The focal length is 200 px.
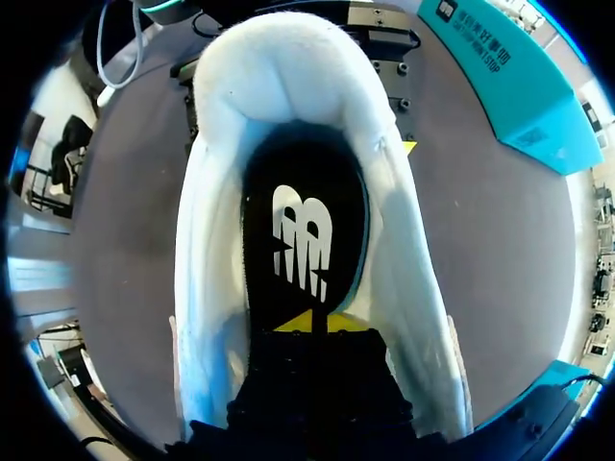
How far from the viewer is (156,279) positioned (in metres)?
0.132

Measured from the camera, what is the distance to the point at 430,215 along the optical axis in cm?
14.3

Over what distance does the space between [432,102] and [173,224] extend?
0.898ft

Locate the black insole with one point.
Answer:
(303,191)

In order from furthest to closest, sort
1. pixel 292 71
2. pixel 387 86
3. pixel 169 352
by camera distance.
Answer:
1. pixel 169 352
2. pixel 387 86
3. pixel 292 71

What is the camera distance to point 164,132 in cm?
14.3

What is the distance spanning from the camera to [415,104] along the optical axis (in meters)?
0.152

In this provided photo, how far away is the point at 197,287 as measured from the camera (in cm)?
6.0

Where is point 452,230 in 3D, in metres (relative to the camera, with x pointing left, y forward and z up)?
(-0.108, 0.142, 0.004)

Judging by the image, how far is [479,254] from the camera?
0.142 meters

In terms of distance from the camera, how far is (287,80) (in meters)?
0.040

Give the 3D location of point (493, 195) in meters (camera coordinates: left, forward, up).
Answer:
(-0.175, 0.147, 0.041)

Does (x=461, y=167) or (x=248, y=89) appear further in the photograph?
(x=461, y=167)

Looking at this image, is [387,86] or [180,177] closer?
[387,86]

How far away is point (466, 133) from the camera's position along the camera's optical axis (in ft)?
0.498

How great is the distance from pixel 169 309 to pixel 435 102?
32.6cm

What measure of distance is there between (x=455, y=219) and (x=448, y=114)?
0.380ft
